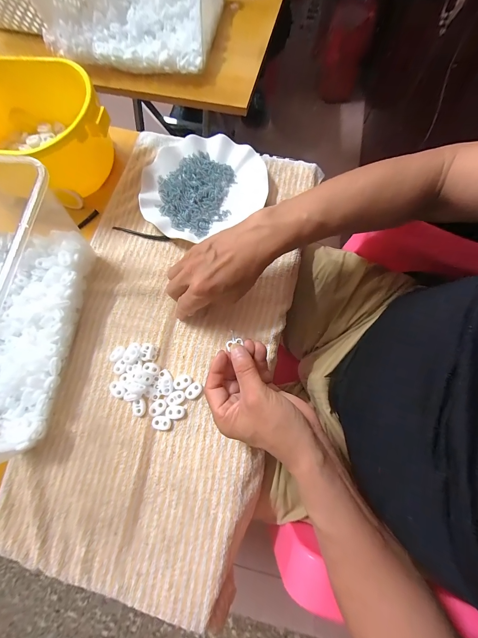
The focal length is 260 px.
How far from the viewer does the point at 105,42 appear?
45.1 cm

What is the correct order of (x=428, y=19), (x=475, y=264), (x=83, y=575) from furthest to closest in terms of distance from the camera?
(x=428, y=19), (x=475, y=264), (x=83, y=575)

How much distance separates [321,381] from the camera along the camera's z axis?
1.219ft

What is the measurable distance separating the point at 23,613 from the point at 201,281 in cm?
107.7

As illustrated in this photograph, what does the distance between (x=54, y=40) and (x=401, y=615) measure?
2.903 ft

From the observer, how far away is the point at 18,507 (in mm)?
284

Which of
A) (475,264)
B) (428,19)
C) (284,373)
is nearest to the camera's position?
(475,264)

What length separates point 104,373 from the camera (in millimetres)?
327

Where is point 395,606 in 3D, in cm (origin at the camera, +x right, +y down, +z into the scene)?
(12.3, 22.7, 20.9)

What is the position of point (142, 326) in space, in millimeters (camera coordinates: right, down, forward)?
(-129, 10, 341)

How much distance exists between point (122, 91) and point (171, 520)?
69.0 centimetres

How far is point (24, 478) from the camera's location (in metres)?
0.292

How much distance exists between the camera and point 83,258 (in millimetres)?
322

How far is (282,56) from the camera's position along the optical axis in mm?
992

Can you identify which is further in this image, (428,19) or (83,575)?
(428,19)

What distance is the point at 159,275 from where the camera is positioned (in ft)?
1.189

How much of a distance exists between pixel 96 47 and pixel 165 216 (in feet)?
1.218

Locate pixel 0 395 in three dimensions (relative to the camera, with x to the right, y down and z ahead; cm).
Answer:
(-27.6, 8.8, 29.1)

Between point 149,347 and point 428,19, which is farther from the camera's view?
point 428,19

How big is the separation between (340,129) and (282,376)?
126.4 centimetres

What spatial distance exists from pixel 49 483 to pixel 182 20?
2.547 ft

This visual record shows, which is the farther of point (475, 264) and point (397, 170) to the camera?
point (475, 264)

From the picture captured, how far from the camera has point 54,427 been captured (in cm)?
30.6
